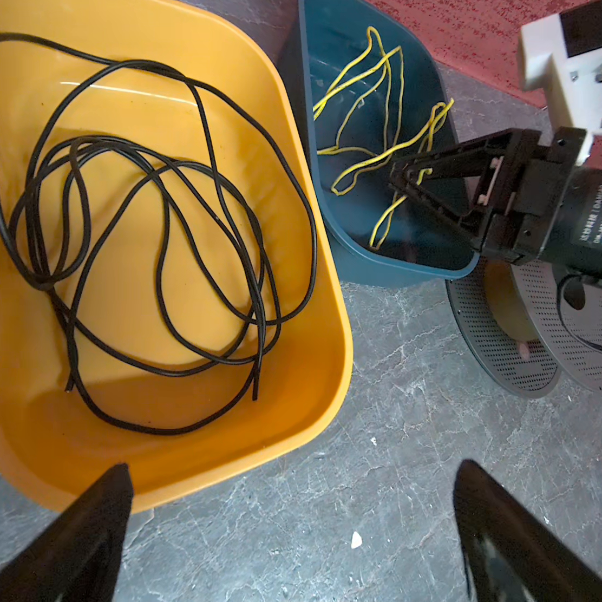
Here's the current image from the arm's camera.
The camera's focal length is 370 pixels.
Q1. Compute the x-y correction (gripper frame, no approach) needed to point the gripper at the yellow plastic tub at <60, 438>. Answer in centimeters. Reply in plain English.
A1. The alignment correction needed for the yellow plastic tub at <60, 438> in the gripper's frame is 10.7 cm left and 5.3 cm down.

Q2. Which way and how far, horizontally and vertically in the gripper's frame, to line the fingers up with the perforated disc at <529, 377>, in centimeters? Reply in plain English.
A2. To center the perforated disc at <529, 377> on the tool axis, the gripper moves 25.4 cm right and 17.6 cm down.

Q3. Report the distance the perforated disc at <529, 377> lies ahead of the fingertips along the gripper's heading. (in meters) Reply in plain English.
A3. In the pointing direction, the distance still to close between the jaws and the perforated disc at <529, 377> is 0.235 m.

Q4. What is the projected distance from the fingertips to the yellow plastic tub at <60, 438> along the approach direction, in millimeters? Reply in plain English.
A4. In the gripper's forward direction, the gap from the tips to the yellow plastic tub at <60, 438> measures 61 mm.

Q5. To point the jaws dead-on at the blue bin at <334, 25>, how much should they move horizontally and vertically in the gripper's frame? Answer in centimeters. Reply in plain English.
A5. The alignment correction needed for the blue bin at <334, 25> in the gripper frame is 4.5 cm right and 13.0 cm up.

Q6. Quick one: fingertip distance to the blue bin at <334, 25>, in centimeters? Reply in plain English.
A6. Measured at the fingertips, my distance to the blue bin at <334, 25> is 36.9 cm.

